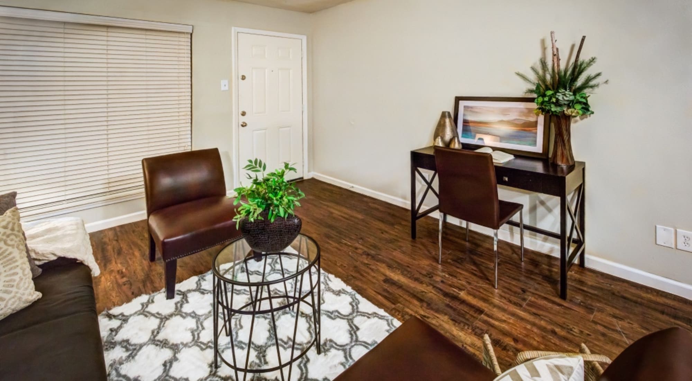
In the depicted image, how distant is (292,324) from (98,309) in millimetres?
1138

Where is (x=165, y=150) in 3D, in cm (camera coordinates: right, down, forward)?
(-183, -41, 362)

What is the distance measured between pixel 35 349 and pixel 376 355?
1.12 metres

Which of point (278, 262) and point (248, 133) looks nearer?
point (278, 262)

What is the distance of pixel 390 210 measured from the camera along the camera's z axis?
3.76m

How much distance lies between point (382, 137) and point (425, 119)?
24.7 inches

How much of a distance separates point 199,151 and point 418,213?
6.46 ft

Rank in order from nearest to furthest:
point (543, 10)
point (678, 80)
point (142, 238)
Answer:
1. point (678, 80)
2. point (543, 10)
3. point (142, 238)

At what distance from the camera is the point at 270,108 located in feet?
14.7

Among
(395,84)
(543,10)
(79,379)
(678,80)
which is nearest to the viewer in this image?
(79,379)

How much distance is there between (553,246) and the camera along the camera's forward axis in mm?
2719

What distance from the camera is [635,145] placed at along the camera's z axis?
2.25m

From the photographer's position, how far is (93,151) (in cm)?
320

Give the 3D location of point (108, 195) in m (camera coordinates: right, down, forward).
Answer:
(-2.22, 0.04, 3.34)

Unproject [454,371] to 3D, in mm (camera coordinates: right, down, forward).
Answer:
(324, 539, 1064)

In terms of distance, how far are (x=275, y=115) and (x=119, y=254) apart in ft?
7.98

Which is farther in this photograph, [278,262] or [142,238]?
[142,238]

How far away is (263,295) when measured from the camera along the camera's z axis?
215cm

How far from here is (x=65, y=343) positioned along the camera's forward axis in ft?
3.97

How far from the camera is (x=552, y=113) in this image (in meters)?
2.29

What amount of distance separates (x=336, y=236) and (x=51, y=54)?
8.96 ft

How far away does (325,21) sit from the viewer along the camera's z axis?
4.46 metres
